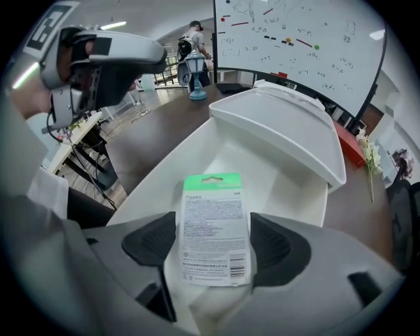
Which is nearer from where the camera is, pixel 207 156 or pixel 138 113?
pixel 207 156

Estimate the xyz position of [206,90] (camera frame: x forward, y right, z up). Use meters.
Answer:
(0.454, -0.023, 0.399)

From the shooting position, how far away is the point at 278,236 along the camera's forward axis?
47mm

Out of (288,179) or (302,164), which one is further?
(288,179)

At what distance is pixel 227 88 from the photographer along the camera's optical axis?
416 mm

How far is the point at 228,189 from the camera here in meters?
0.112

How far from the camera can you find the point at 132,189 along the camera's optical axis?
6.07 inches

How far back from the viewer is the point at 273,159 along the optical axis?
123mm

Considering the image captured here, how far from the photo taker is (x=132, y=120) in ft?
6.454

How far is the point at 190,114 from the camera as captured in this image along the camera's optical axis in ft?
0.962

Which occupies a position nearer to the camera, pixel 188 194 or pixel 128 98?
pixel 188 194

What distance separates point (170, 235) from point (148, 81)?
5.194 metres

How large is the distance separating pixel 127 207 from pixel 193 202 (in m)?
0.072

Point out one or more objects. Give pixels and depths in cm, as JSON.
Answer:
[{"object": "package", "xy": [215, 226], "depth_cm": 9.3}]

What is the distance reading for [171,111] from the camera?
1.057ft

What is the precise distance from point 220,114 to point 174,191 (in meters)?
0.119

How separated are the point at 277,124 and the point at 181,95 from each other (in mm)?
3314

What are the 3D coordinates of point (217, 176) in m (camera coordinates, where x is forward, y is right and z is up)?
(0.123, 0.009, -0.015)
